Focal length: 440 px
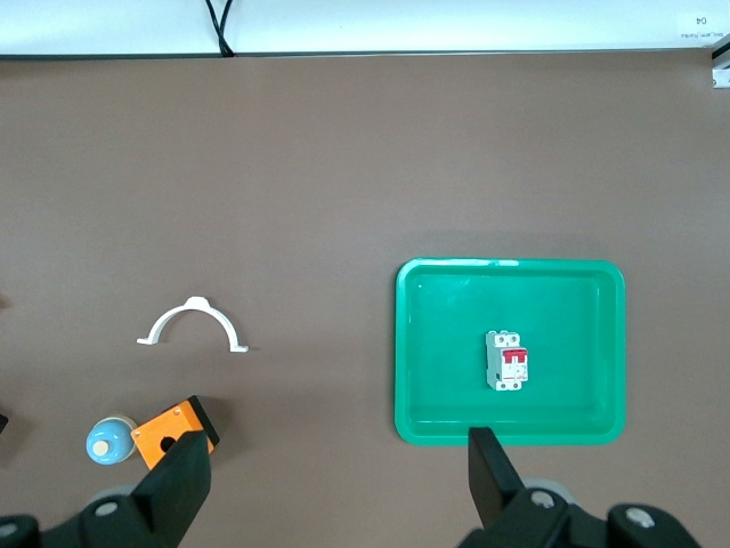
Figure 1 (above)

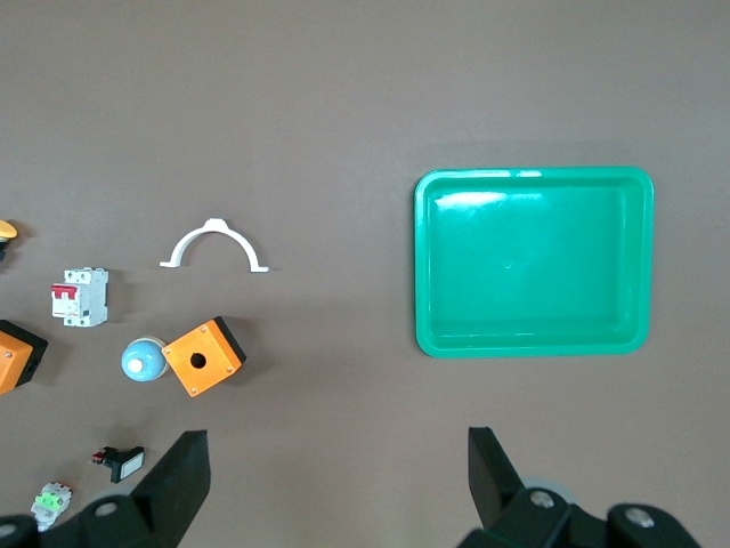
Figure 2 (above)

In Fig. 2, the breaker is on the left.
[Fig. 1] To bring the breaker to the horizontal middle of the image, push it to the left.
